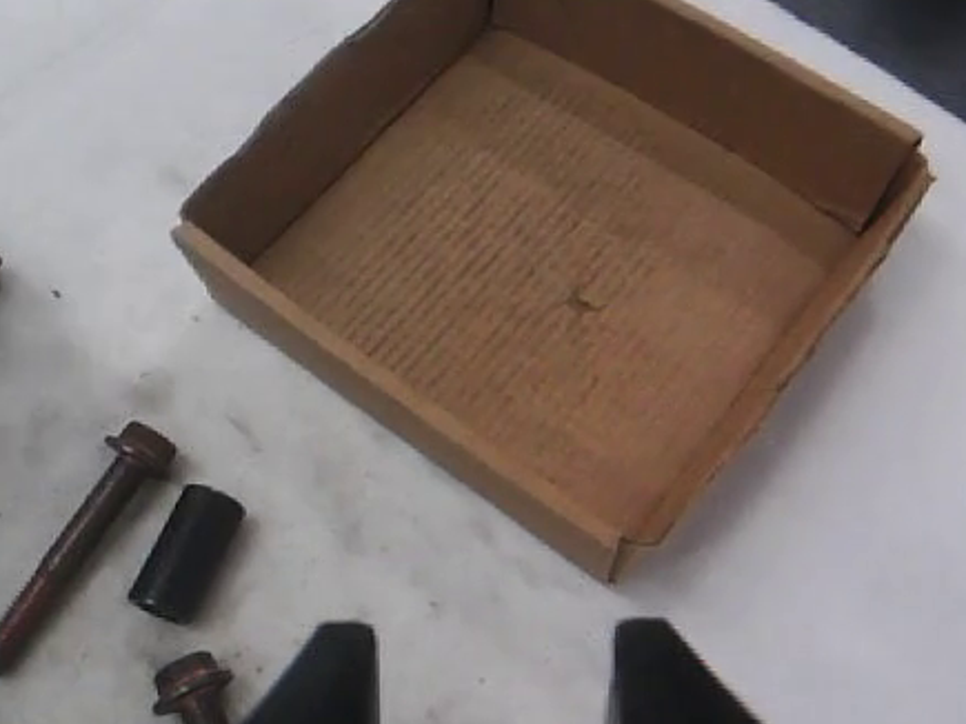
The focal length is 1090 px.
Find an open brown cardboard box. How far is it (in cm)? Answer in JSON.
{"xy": [387, 389], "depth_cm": 27.9}
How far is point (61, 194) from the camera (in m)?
0.349
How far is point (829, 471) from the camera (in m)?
0.312
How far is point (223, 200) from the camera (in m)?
0.314
